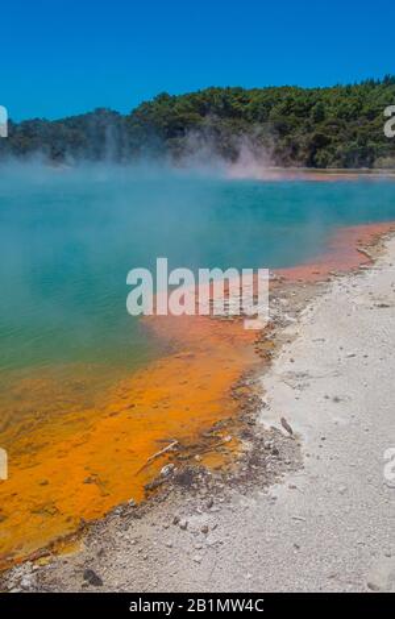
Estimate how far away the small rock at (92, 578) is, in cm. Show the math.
Edges: (84, 569), (101, 586)
Physical size ≈ 20.3 cm
Size in pixels = sqrt((101 - 84)^2 + (586 - 569)^2) = 24 px
Focal length ≈ 550 px
Distance = focal length * physical size / size in pixels = 550 * 20.3 / 24 = 465.2 cm
